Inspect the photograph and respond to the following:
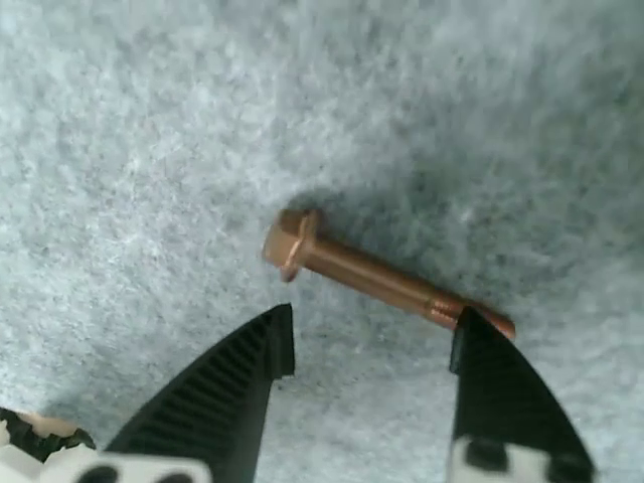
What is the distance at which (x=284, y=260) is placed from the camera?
0.12 meters

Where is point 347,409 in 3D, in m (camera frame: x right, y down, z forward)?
(0.010, 0.062, 0.167)

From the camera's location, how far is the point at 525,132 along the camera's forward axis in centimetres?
10.0

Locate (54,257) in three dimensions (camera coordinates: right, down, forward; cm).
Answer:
(-8.7, 0.5, 14.9)

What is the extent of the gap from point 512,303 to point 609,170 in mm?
43

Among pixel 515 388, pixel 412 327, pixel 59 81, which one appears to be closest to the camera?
pixel 515 388

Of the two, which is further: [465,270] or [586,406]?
[586,406]

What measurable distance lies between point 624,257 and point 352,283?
0.222 feet

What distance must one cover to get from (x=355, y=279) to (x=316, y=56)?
0.06 metres

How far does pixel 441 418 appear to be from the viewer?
160 mm

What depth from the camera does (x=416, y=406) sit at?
0.521 ft

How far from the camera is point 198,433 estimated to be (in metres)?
0.09

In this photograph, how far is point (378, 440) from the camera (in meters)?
0.17

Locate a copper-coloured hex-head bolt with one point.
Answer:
(382, 277)

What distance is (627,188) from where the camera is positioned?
10.3 cm

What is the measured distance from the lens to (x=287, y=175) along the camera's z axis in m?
0.12

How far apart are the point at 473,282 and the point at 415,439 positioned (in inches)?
3.04

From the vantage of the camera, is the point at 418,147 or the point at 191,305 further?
the point at 191,305
